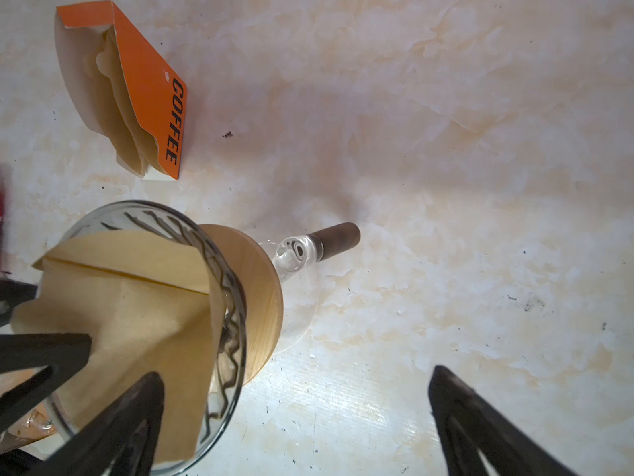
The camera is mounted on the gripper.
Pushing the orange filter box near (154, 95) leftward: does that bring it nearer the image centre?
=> No
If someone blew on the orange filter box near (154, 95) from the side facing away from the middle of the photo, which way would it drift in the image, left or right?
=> Right
